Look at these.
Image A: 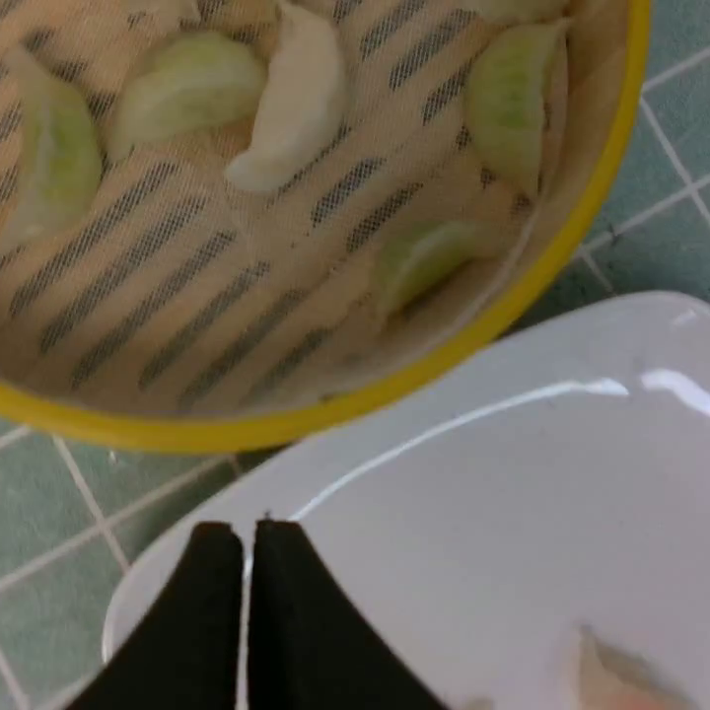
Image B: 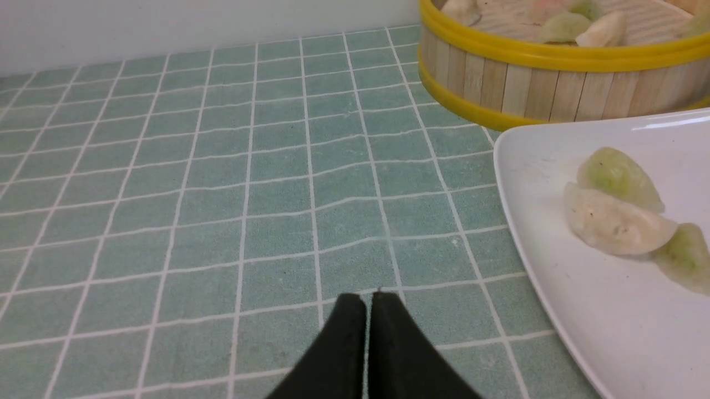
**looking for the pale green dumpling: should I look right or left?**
Right.

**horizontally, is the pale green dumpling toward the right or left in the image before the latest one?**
Left.

